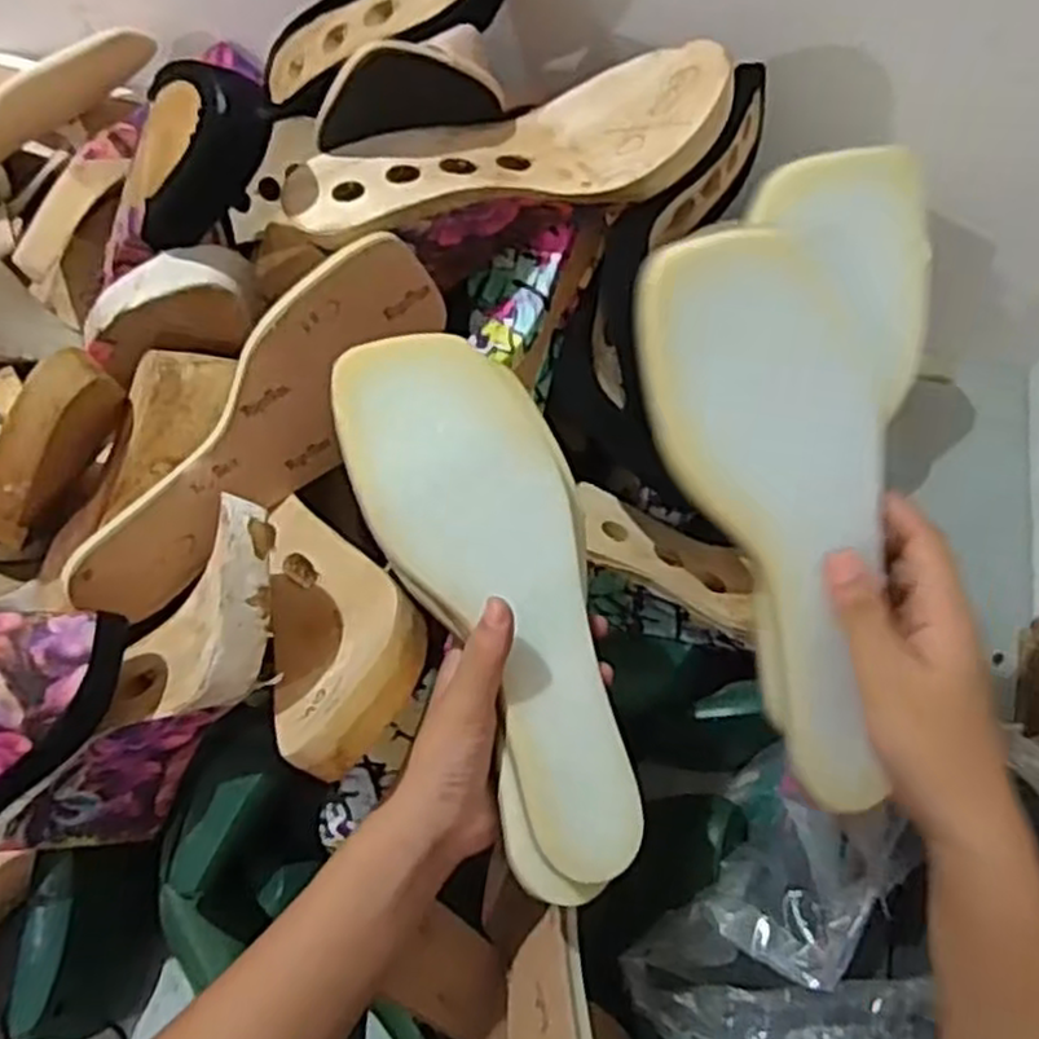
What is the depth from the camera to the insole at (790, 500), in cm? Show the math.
Edge pixels: (663, 247), (886, 797)
True span parallel to the image plane ≈ 23.7 cm
Span in the image = √((886 - 663)² + (797 - 247)²) = 593 px
Focal length ≈ 930 px
Depth = focal length · true span / span in the image = 930 · 23.7 / 593 = 37.2 cm
